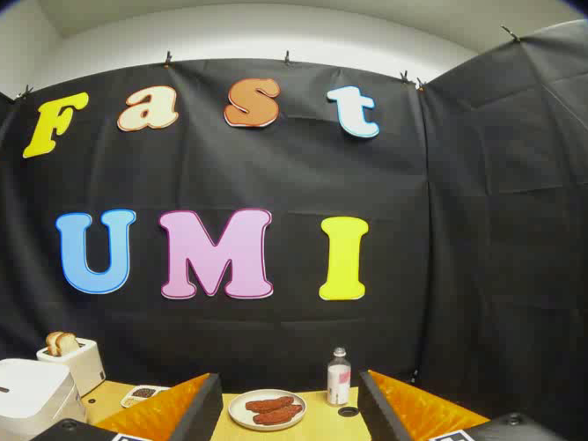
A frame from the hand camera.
range offset point column 257, row 57 behind the small bottle seen at column 338, row 375 = 469 mm
range offset point column 431, row 91 behind point column 237, row 197 = 233 mm
distance camera to point column 463, row 336 = 783 mm
viewer distance to point column 271, row 154 = 972 mm
point column 269, row 162 distance from the small bottle seen at column 338, row 375 = 790 mm
point column 285, row 283 camera distance = 893 mm
